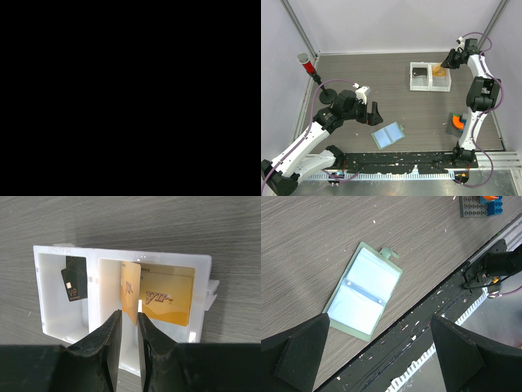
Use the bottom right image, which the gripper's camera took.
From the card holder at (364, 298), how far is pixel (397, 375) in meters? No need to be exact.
0.19
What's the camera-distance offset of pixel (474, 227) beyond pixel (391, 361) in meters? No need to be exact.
0.10
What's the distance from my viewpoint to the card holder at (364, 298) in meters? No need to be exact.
0.32
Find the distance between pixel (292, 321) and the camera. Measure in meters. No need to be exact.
0.27
